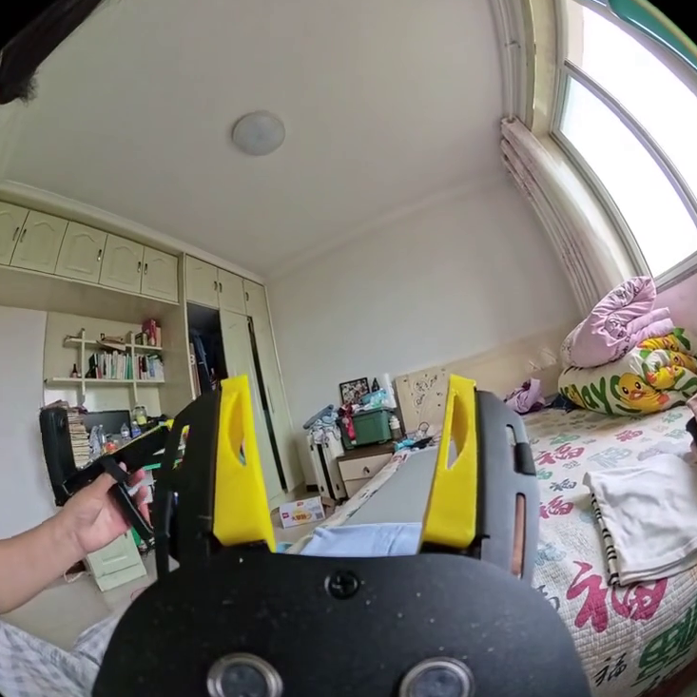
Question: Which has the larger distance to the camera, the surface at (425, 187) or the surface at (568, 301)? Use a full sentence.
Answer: For the surface at (425, 187) versus the surface at (568, 301), the deeper object is the surface at (425, 187).

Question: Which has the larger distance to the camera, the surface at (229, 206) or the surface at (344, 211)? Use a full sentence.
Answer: For the surface at (229, 206) versus the surface at (344, 211), the deeper object is the surface at (344, 211).

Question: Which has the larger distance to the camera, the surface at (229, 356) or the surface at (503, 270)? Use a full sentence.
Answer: For the surface at (229, 356) versus the surface at (503, 270), the deeper object is the surface at (229, 356).

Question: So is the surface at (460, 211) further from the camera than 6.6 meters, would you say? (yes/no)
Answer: No

